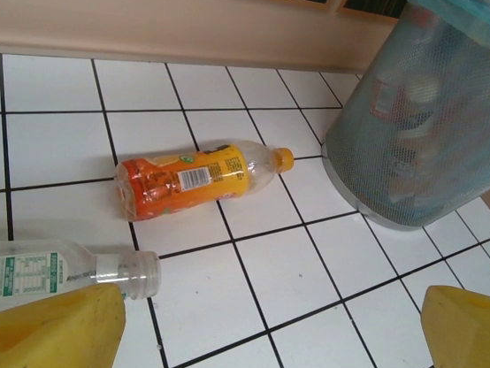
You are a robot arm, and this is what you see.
How far do the arm's fingertips sit from the bottle at (x=158, y=186)? (Unit: cm)
=> roughly 25.6 centimetres
